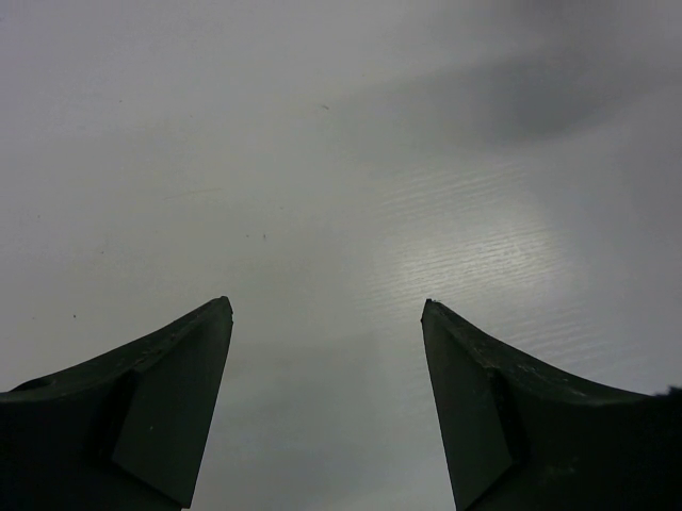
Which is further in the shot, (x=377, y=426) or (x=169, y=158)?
(x=169, y=158)

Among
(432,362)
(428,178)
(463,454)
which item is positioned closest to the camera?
(463,454)

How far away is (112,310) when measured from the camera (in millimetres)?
248

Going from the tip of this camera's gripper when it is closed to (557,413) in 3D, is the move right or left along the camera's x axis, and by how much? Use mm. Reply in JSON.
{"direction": "right", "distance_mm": 35}

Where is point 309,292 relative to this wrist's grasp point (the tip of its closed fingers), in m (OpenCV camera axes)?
(-0.014, 0.003, 0.101)

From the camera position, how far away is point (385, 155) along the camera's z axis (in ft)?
0.87

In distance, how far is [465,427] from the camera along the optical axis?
0.322 ft

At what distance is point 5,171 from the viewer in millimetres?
263

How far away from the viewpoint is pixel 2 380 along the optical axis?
242 millimetres

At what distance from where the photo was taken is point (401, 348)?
0.24 metres

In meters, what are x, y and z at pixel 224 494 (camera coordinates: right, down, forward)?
(-0.068, 0.134, 0.232)

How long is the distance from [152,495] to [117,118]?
9.89 inches

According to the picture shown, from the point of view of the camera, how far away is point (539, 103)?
0.886 ft

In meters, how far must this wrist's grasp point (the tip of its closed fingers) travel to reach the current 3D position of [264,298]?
0.11

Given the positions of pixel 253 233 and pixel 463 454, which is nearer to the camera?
pixel 463 454

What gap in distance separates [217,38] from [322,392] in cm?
23.9

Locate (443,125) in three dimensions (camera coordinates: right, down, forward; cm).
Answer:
(6.4, -8.4, 26.8)

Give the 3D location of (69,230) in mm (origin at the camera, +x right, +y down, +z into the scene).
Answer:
(-171, -16, 256)

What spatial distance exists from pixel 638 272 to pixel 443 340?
20.1 cm

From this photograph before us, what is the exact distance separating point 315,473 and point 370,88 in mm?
237

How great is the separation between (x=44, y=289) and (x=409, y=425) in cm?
23.3

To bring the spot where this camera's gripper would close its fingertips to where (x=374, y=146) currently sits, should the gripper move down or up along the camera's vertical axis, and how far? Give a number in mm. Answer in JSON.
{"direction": "up", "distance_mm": 88}

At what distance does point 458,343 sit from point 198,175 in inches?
8.38

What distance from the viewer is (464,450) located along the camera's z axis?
0.10 meters

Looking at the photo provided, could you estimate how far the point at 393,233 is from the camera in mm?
256

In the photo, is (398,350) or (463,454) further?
(398,350)

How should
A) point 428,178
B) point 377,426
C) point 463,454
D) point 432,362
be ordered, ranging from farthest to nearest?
1. point 428,178
2. point 377,426
3. point 432,362
4. point 463,454
